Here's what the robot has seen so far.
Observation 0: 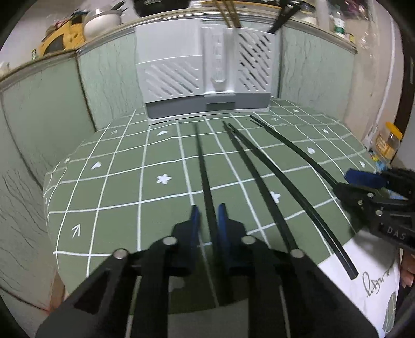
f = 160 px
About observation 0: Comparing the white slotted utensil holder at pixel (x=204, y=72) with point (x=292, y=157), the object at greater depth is the white slotted utensil holder at pixel (x=204, y=72).
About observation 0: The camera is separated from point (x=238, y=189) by 5.7 inches.
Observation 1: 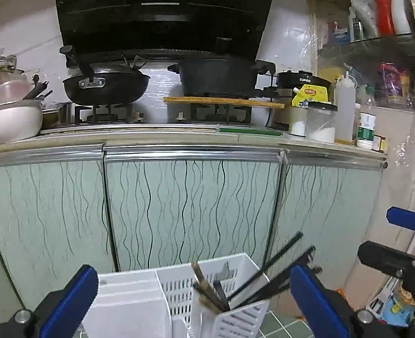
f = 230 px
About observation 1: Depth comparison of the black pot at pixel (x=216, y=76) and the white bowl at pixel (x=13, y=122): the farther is the black pot.
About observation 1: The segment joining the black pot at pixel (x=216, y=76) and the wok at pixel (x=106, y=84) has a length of 13.9 inches.
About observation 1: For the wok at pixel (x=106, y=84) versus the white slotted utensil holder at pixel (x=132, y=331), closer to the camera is the white slotted utensil holder.
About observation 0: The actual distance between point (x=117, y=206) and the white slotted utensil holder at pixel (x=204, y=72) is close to 9.2 inches.
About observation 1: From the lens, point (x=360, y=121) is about 27.2 inches away.
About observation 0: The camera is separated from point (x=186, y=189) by 5.8 inches.
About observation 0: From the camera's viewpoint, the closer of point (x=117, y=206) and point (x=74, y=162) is point (x=117, y=206).
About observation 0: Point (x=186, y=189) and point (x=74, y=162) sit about 7.9 inches from each other.
